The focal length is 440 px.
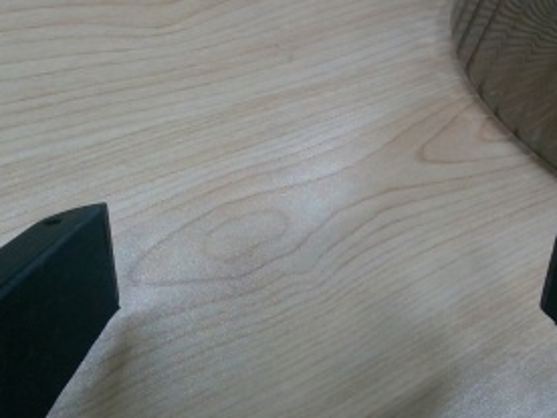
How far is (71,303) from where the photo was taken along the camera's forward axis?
72 millimetres

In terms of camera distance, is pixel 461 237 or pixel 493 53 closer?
pixel 461 237

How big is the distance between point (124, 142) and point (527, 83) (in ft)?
0.43

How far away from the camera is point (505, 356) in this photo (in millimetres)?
111

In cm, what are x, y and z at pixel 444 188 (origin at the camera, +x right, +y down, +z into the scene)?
(5.3, -0.6, 13.9)

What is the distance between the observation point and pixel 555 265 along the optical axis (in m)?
0.09

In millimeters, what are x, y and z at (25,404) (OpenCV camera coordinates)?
(-35, 27, 61)

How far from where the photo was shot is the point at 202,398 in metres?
0.10

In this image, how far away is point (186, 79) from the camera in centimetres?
15.3

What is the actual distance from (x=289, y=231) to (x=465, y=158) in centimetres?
6.9

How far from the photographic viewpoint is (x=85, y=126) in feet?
0.45

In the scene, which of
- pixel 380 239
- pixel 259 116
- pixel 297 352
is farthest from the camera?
pixel 259 116

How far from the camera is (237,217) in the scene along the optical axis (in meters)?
0.12

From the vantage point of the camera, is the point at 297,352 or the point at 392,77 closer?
the point at 297,352

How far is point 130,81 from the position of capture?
0.489ft

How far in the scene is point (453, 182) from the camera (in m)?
0.14

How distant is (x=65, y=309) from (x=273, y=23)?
0.14m

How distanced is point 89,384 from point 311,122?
0.10m

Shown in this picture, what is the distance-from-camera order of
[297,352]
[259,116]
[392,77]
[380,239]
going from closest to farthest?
1. [297,352]
2. [380,239]
3. [259,116]
4. [392,77]

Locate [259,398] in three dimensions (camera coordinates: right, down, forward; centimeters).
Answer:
(-0.4, 4.3, 9.8)

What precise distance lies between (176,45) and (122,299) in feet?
0.33

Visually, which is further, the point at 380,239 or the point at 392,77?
the point at 392,77

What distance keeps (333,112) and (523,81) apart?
6.4 cm
